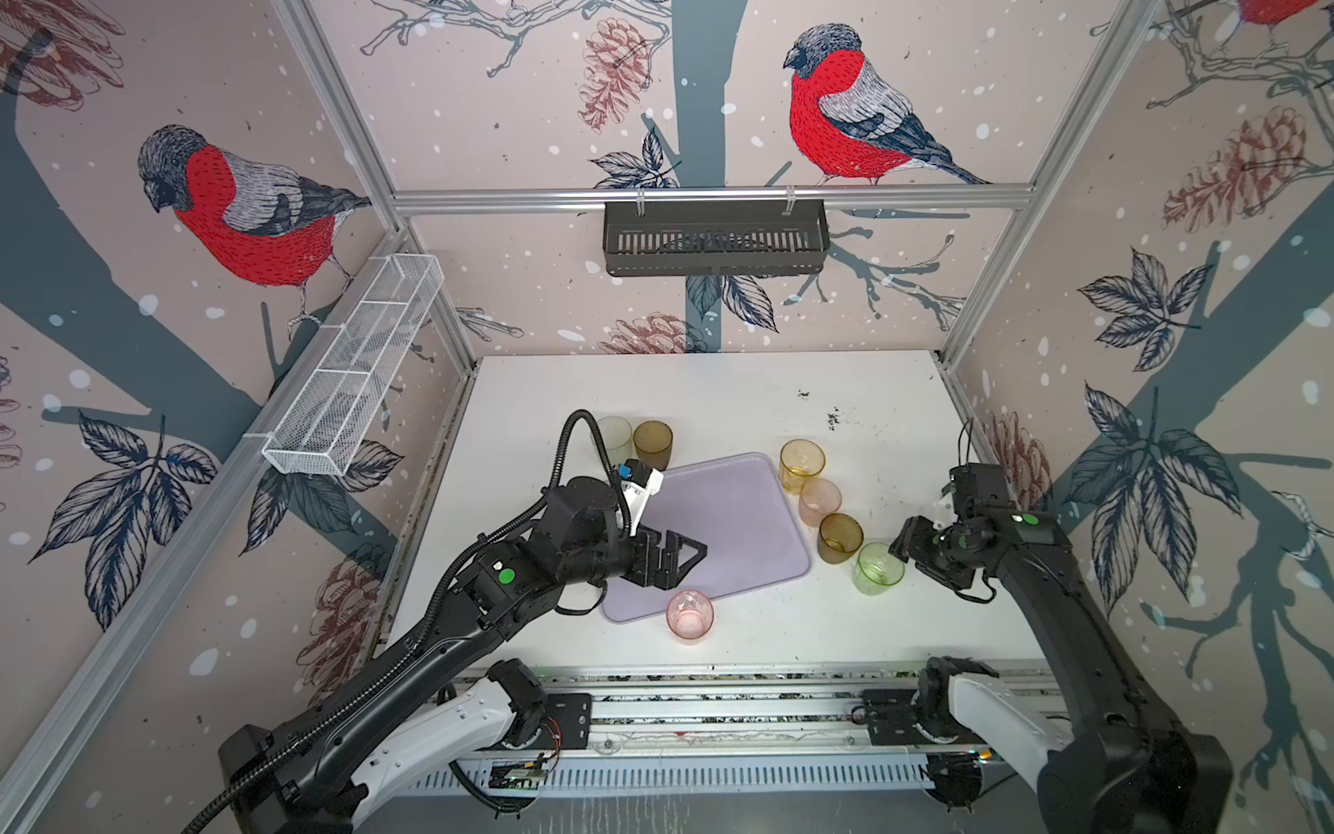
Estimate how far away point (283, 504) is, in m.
0.718
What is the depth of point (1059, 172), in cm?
89.0
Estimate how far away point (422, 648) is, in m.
0.449
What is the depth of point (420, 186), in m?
0.946
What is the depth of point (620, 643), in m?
0.832
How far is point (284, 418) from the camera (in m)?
0.664
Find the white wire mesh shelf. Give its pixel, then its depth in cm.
(315, 431), 70.7 cm
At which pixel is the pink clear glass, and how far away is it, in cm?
(690, 616), 83.8 cm
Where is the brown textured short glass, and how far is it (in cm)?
(840, 535), 89.4 cm
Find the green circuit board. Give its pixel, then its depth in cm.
(499, 775), 71.5 cm
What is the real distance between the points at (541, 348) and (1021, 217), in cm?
106.4
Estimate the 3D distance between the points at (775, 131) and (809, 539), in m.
0.732
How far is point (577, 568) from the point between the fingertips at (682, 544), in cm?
18.2
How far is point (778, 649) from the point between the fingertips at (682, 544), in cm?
27.4
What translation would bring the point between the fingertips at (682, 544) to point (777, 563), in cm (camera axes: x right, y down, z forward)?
16.9, 9.0, 19.9
